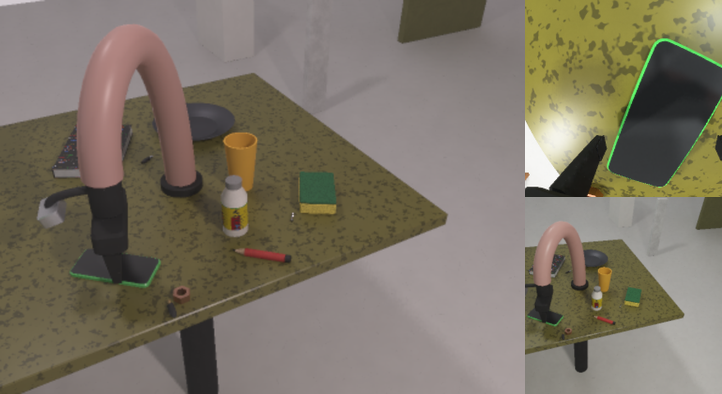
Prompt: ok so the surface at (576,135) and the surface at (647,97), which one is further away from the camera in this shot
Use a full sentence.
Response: Depth comparison of the surface at (576,135) and the surface at (647,97): the farther is the surface at (576,135).

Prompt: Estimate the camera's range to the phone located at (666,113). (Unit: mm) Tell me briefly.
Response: The phone located at (666,113) sits 125 millimetres from the camera.

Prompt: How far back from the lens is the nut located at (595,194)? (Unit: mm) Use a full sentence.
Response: The camera depth at the nut located at (595,194) is 179 millimetres.

